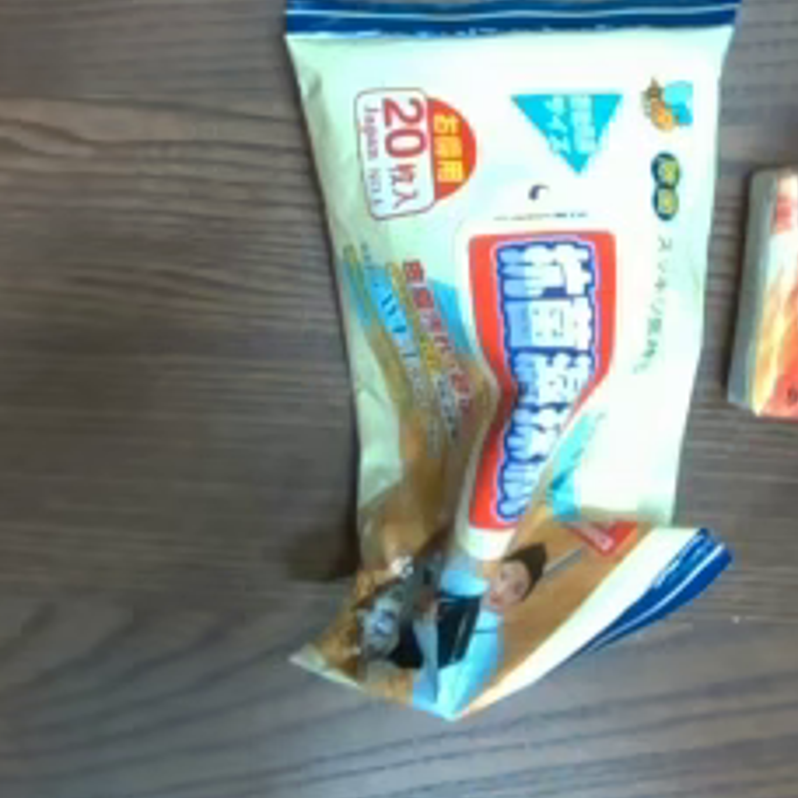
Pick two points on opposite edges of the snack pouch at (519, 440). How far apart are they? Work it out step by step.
Actual size ≈ 20.0 cm
Opposite edges: (512, 1), (523, 684)
Size in the image = sqrt((523 - 512)^2 + (684 - 1)^2) = 683 px
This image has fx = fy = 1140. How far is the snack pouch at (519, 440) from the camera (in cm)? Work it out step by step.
Depth = focal length * actual size / size in the image = 1140 * 20.0 / 683 = 33.4 cm
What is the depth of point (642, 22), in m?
0.343
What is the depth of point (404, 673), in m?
0.324
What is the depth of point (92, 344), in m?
0.363
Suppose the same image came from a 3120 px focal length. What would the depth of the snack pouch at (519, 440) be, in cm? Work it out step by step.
Depth = focal length * actual size / size in the image = 3120 * 20.0 / 683 = 91.4 cm
